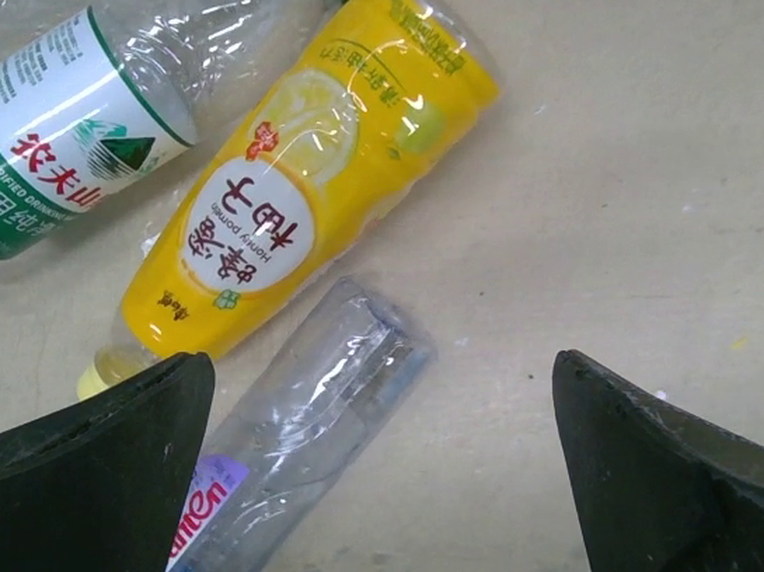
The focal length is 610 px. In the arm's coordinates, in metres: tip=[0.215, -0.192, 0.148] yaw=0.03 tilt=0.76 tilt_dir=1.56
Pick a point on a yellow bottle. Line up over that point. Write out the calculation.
Yellow bottle: pixel (387, 89)
Spot straight below the gripper: (381, 299)
Error right in the picture: about 0.001 m
Error up in the picture: about 0.080 m
Picture right, in the arm's axes = (cos(yaw), sin(yaw)) = (cos(0.03), sin(0.03)) = (1.000, 0.030)
Picture up, in the arm's axes = (-sin(yaw), cos(yaw)) = (-0.030, 1.000)
Move = error right * picture right + error up * picture up = 0.001 * (1.000, 0.030) + 0.080 * (-0.030, 1.000) = (-0.001, 0.080) m
Target = tip + move = (0.215, -0.192) + (-0.001, 0.080) = (0.214, -0.112) m
Distance to move = sqrt((-0.001)^2 + 0.080^2) = 0.080 m
Lined up before the move (within 0.02 m)? 0.080 >= 0.02, so no
